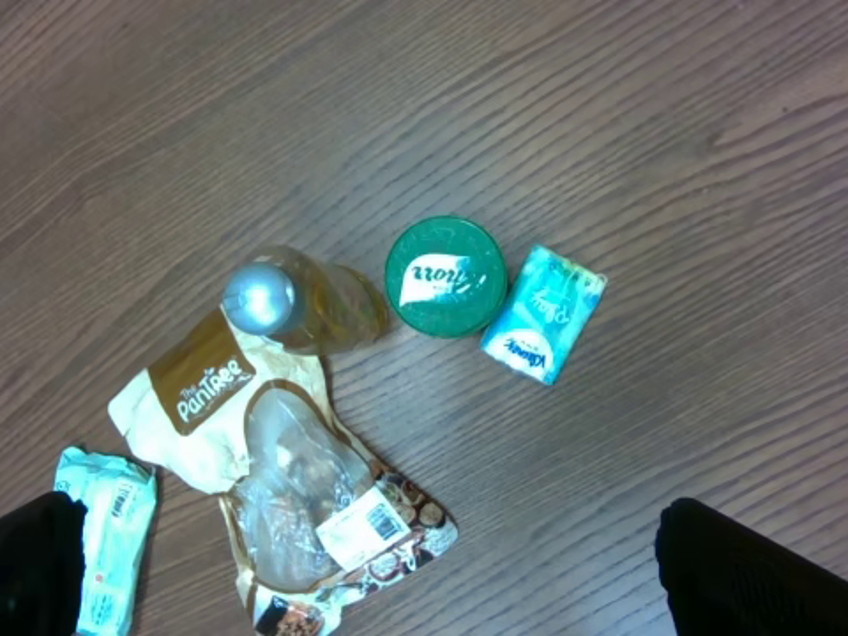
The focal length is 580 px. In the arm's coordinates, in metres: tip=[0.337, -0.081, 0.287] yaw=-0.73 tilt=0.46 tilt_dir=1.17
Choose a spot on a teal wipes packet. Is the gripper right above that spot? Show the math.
Teal wipes packet: at (534, 329)
Where the gripper would land: (456, 370)
Gap right in the image ≈ 0.049 m
Gap up in the image ≈ 0.028 m
Image right, in the arm's axes = (cos(yaw), sin(yaw)) = (cos(-0.73), sin(-0.73)) = (0.745, -0.667)
Image up, in the arm's axes = (-sin(yaw), cos(yaw)) = (0.667, 0.745)
Move = gap right · image right + gap up · image up = 0.049 · (0.745, -0.667) + 0.028 · (0.667, 0.745) = (0.055, -0.012) m
Target = tip + move = (0.337, -0.081) + (0.055, -0.012) = (0.392, -0.093) m
Length of the move = √(0.055² + (-0.012)²) = 0.056 m
Lined up (within 0.02 m)? 0.056 ≥ 0.02, so no
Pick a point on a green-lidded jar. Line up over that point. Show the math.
Green-lidded jar: at (447, 274)
Where the gripper would land: (456, 370)
Gap right in the image ≈ 0.000 m
Gap up in the image ≈ 0.057 m
Image right, in the arm's axes = (cos(yaw), sin(yaw)) = (cos(-0.73), sin(-0.73)) = (0.745, -0.667)
Image up, in the arm's axes = (-sin(yaw), cos(yaw)) = (0.667, 0.745)
Move = gap right · image right + gap up · image up = 0.000 · (0.745, -0.667) + 0.057 · (0.667, 0.745) = (0.038, 0.042) m
Target = tip + move = (0.337, -0.081) + (0.038, 0.042) = (0.375, -0.039) m
Length of the move = √(0.038² + 0.042²) = 0.057 m
Lined up already (within 0.02 m)? 0.057 ≥ 0.02, so no
